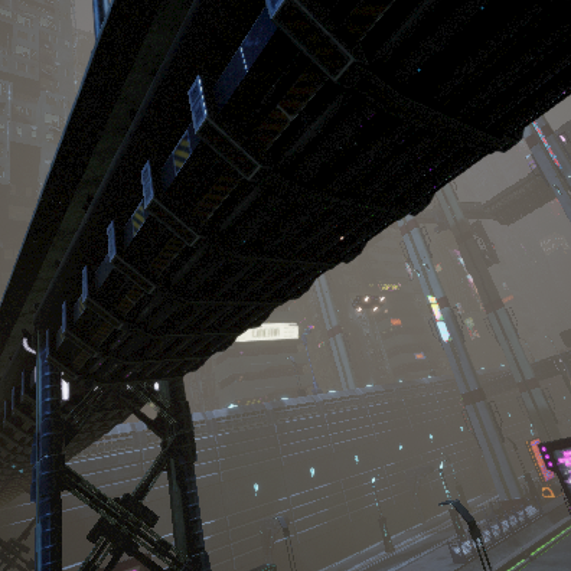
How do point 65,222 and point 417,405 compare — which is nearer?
point 65,222

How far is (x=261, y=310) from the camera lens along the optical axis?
7.78 meters

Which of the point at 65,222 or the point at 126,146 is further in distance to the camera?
the point at 65,222

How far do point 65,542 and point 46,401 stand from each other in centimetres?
2799

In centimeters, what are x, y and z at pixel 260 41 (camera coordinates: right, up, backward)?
(-20, 200, -363)

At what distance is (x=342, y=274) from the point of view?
74248 millimetres

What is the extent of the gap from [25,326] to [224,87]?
9251mm

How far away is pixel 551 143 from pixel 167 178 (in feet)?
133

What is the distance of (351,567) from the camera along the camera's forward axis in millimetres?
37883

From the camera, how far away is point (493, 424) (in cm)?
4042

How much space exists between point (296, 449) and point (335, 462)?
4.70 m

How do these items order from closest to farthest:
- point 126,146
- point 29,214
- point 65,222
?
point 126,146, point 65,222, point 29,214

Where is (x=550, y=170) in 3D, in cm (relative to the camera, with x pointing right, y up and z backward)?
(2207, 956, -3627)

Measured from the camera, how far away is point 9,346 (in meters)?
12.0

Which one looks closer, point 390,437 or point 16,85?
point 390,437

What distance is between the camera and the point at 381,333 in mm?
75615

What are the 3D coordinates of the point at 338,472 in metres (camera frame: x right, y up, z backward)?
(5.21, -17.57, -45.26)

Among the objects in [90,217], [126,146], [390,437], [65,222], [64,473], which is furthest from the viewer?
[390,437]

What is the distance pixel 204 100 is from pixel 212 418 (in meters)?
39.5

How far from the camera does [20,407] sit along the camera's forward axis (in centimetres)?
1191

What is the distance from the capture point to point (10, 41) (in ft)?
206

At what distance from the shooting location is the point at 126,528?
10.2 metres

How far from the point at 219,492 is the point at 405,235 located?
29.9 meters
